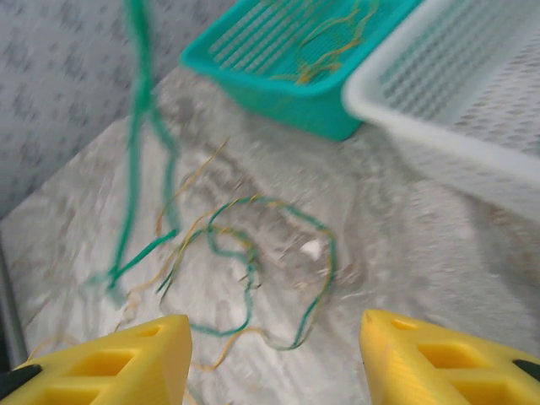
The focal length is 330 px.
In the photo, does the white basket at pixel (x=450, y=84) appear to the left of the hand?

no

Tell me how far into the scene the white basket sits, measured from the camera.

319 mm

Robot, how far up or down in your own frame do you need to shift to line up with the white basket?

40 mm up

